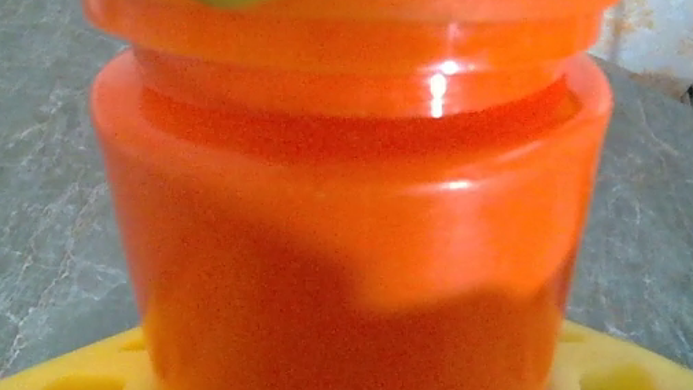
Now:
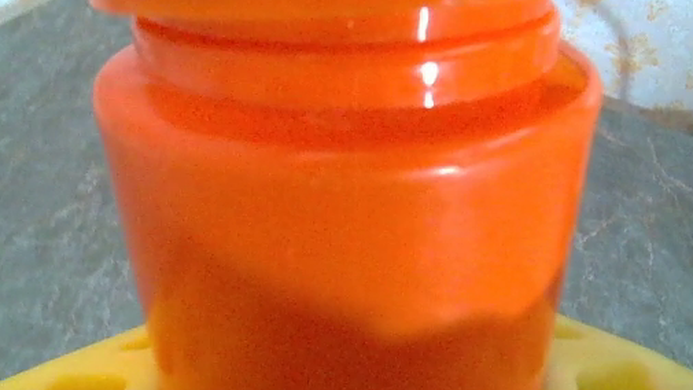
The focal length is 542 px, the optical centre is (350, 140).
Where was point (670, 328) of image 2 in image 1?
[654, 287]
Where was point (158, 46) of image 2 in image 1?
moved
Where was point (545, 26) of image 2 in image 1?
moved
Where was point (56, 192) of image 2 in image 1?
[16, 112]
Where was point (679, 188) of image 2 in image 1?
[667, 152]
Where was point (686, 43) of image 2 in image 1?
[684, 7]
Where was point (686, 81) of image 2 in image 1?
[679, 47]
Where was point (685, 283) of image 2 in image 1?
[670, 244]
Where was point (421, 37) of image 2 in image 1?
moved
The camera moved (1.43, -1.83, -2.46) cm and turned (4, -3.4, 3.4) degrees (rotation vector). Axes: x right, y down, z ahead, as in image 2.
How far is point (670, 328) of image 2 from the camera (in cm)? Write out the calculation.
In image 1: (654, 287)
Lens distortion: small
With the camera's turn undone = (654, 287) rotated by (-4, 3.4, -3.4) degrees = (715, 314)
Parallax in x = 715 - 670 = 45 px
Pixels from centre = 715 - 350 = 365 px
Depth = (focal length * move right - pixels from centre * move ahead) / parallax = (542 * 1.43 - 365 * (-2.46)) / 45 = (775.06 - (-897.9)) / 45 = 1672.96 / 45 = 37.2 cm
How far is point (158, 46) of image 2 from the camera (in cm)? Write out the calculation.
In image 1: it moved, so can't triangulate
Depth by eye ~ 5.2 cm
